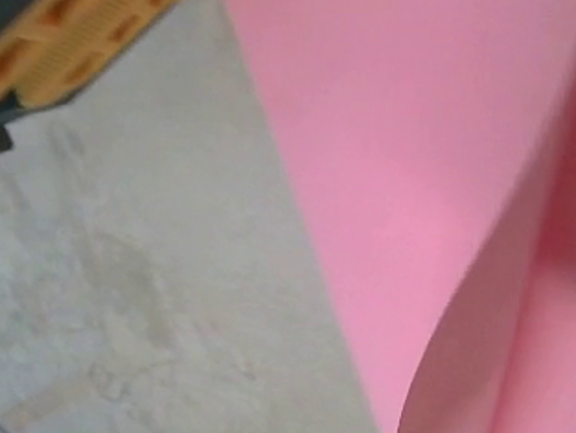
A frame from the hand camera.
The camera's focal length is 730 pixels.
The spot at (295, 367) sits 19.2 cm from the camera.
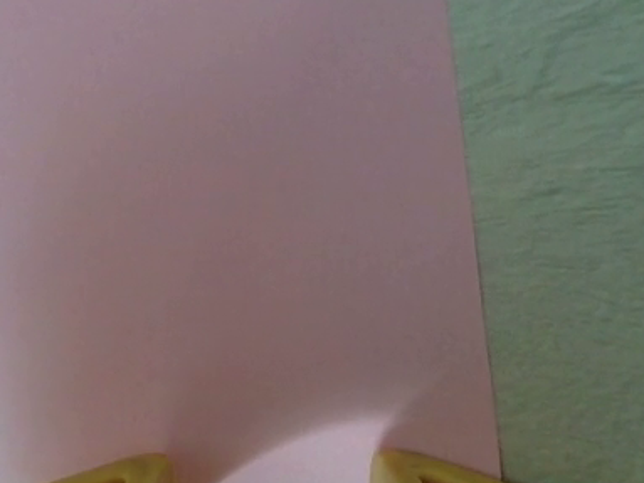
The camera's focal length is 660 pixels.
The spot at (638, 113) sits 5.8 cm from the camera.
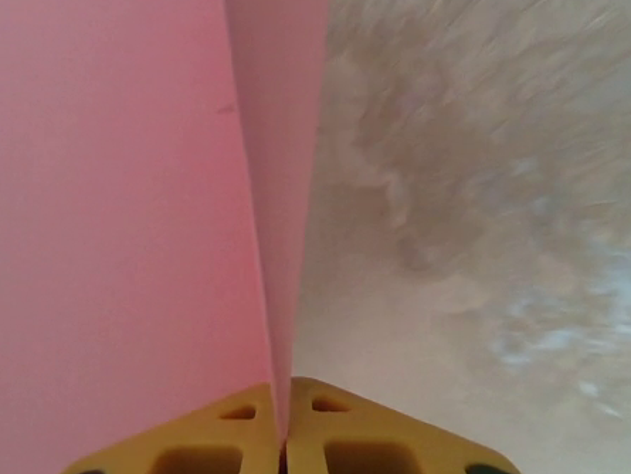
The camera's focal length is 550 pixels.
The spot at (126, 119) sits 16.2 cm from the camera.
